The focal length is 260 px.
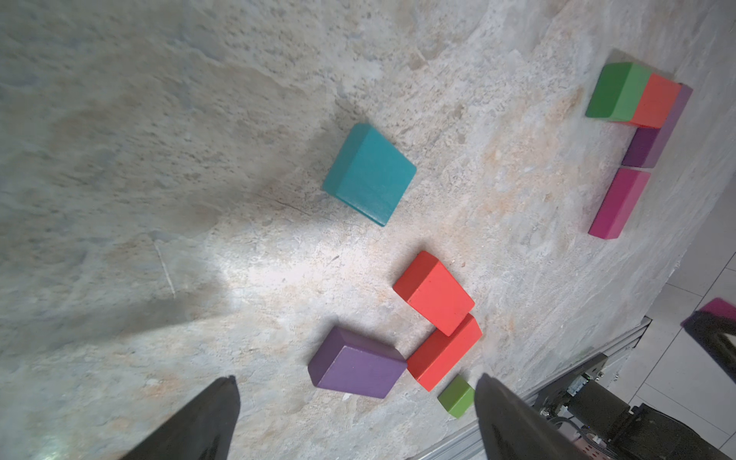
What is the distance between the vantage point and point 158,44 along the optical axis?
0.242ft

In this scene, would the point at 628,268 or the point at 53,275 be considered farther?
the point at 628,268

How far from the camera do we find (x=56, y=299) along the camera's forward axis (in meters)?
0.084

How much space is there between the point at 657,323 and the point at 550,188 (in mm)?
664

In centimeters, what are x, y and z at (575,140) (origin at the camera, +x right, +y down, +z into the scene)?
(15.7, -6.8, 18.5)

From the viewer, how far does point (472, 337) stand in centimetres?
19.4

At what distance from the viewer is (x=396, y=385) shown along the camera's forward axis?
0.649ft

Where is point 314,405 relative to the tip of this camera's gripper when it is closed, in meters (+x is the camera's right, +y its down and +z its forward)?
(-0.027, 0.047, 0.068)

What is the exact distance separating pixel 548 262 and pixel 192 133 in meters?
0.283

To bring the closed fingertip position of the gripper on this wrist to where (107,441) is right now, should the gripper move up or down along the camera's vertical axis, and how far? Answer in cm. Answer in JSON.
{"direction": "down", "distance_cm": 3.0}

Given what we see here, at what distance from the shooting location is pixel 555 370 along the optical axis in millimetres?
384

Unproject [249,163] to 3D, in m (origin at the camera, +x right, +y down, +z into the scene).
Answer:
(-0.040, -0.027, 0.095)

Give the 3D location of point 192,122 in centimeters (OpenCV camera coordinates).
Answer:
(-5.4, -3.6, 8.4)

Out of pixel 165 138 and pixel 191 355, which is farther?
pixel 191 355

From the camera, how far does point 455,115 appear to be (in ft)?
0.425

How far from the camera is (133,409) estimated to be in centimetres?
11.0

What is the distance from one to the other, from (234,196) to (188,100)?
31mm

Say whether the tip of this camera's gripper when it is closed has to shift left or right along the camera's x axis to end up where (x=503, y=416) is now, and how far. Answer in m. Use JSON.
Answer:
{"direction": "right", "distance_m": 0.042}

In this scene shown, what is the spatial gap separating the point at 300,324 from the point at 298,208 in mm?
59

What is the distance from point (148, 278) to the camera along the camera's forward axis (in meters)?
0.094

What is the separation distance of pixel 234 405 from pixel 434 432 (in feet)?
0.822

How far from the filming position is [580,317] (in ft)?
1.135

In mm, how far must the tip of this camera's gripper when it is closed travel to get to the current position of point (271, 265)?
59

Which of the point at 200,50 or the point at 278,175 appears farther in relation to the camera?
the point at 278,175

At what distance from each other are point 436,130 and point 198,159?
10.5 centimetres

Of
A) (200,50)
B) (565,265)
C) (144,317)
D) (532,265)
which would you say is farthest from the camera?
(565,265)

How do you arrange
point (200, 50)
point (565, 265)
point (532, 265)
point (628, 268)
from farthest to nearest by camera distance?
point (628, 268), point (565, 265), point (532, 265), point (200, 50)
